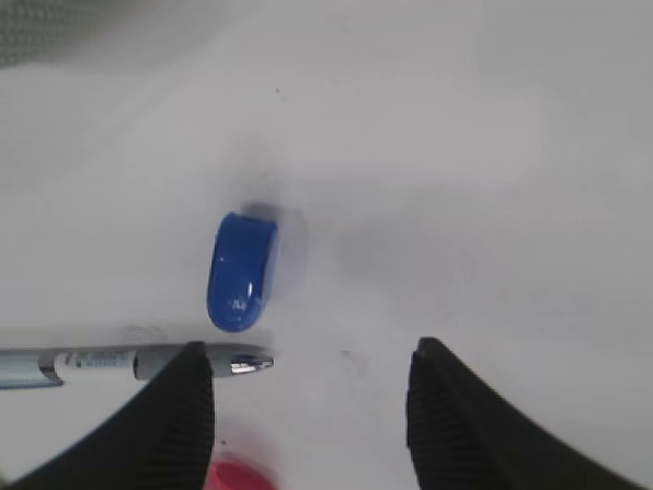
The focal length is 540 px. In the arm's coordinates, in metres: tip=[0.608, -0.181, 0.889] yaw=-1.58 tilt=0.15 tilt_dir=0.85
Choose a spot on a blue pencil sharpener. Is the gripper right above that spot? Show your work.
Blue pencil sharpener: pixel (242, 254)
Spot straight below the gripper: (330, 229)
Error right in the image ≈ -0.028 m
Error up in the image ≈ 0.000 m
Image right, in the arm's axes = (cos(yaw), sin(yaw)) = (cos(-1.58), sin(-1.58)) = (-0.009, -1.000)
Image up, in the arm's axes = (-sin(yaw), cos(yaw)) = (1.000, -0.009)
Move = error right · image right + error up · image up = -0.028 · (-0.009, -1.000) + 0.000 · (1.000, -0.009) = (0.000, 0.028) m
New position = tip + move = (0.608, -0.181) + (0.000, 0.028) = (0.608, -0.153) m
Distance to move = √(0.000² + 0.028²) = 0.028 m
Lined up (within 0.02 m)? 0.028 ≥ 0.02, so no
